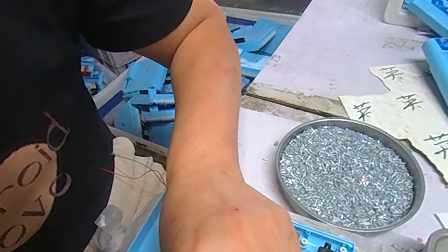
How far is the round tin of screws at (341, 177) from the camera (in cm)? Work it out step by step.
Edges: (277, 176), (424, 176)
Actual size: about 15.6 cm
Size in the image = 424 - 277 = 147 px
Focal length: about 280 px
Depth = focal length * actual size / size in the image = 280 * 15.6 / 147 = 29.7 cm
